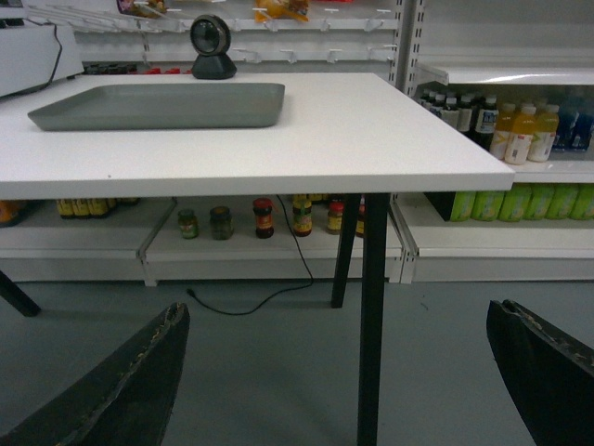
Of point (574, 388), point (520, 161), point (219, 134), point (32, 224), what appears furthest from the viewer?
point (32, 224)

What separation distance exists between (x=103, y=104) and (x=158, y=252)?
27.23 inches

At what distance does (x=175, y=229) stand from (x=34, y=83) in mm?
723

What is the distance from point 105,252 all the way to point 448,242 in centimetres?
120.9

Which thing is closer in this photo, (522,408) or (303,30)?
(522,408)

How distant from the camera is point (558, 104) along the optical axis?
52.62 inches

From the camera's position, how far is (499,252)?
128.1cm

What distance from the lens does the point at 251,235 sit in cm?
136.4

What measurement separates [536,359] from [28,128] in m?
0.698

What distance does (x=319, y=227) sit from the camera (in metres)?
1.411

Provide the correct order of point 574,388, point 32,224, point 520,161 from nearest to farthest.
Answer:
point 574,388, point 520,161, point 32,224

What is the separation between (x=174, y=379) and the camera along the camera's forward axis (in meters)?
0.091

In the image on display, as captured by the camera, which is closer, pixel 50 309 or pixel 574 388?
pixel 574 388

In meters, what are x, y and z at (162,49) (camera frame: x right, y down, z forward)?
(-0.509, -0.648, 1.326)

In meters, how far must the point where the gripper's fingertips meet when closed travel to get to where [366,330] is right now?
0.630

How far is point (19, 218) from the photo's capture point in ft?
4.789

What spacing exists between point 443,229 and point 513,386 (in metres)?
1.393

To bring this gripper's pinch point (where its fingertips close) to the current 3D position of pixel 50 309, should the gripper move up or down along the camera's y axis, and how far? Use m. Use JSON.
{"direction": "down", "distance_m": 0.255}

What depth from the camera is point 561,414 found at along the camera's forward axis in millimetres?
75

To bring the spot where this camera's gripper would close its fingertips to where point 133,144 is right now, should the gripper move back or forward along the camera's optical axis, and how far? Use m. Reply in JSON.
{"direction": "forward", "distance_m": 0.385}

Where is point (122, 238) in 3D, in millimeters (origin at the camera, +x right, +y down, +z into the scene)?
(-660, 33, 1337)

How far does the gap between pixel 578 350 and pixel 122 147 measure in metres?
0.515

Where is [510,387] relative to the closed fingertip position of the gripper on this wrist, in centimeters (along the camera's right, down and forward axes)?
(4.2, 1.6, -1.1)

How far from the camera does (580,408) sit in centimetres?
7.1

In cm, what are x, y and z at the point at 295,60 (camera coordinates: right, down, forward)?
(-3.0, -61.1, 133.7)

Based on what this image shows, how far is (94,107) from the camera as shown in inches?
26.27

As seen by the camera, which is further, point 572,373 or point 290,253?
point 290,253
